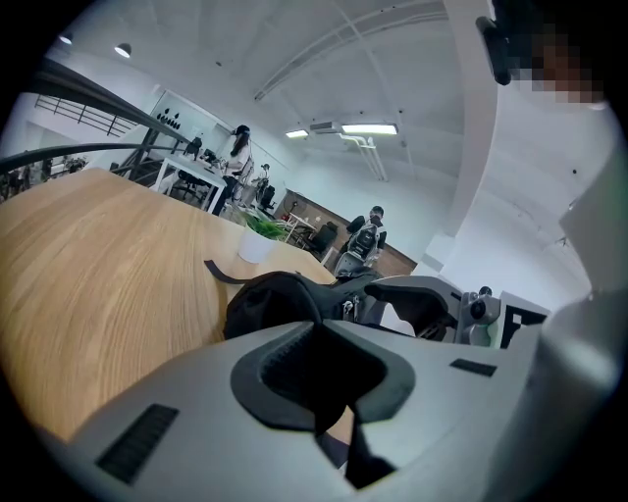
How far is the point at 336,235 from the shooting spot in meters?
3.684

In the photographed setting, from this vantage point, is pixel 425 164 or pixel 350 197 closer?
pixel 425 164

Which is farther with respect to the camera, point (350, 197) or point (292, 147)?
point (292, 147)

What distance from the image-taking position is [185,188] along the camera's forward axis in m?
2.265

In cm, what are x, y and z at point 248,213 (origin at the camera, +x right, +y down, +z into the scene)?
(-18.5, -10.5, 39.3)

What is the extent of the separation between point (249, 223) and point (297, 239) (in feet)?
13.102

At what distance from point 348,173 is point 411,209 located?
2.090 meters

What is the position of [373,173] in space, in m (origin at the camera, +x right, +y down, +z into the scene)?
(1.416, -1.862, 3.191)

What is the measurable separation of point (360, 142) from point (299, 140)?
326.4cm

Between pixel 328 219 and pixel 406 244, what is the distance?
2.142 meters

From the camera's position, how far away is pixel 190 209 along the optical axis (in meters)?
0.461

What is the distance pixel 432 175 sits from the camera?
2.430 meters

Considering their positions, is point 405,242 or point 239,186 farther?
point 405,242

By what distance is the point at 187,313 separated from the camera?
0.573 ft

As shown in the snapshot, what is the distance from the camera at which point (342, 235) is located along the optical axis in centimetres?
367.6

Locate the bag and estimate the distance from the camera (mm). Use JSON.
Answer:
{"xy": [270, 299], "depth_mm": 143}

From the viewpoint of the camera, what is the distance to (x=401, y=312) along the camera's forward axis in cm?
16.6

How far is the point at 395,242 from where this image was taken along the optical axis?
284.3cm
